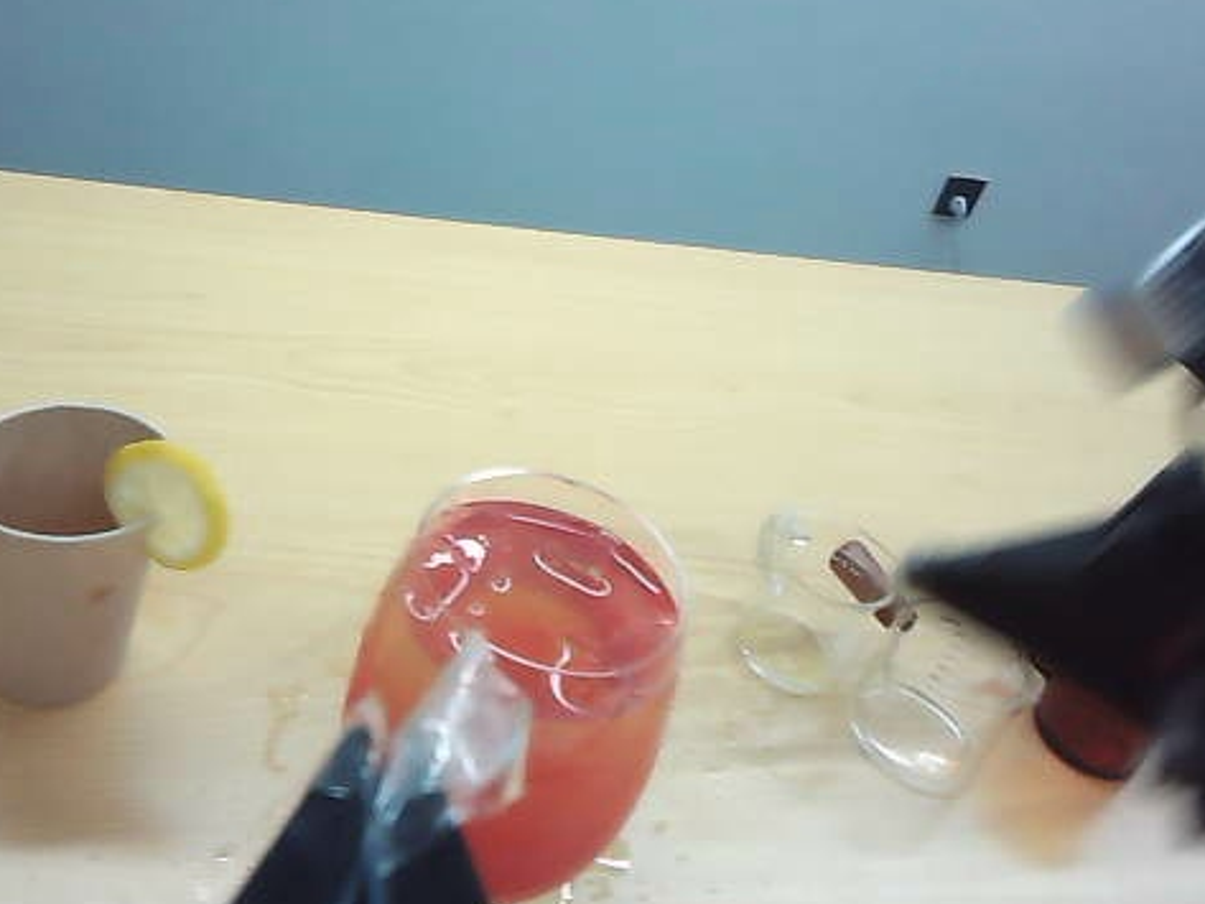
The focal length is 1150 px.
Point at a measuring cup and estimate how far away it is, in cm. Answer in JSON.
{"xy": [933, 704], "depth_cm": 54.1}
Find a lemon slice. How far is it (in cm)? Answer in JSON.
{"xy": [161, 487], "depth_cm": 39.0}
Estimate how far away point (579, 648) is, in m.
0.259
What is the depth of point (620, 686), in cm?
25.1
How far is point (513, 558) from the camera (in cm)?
27.8
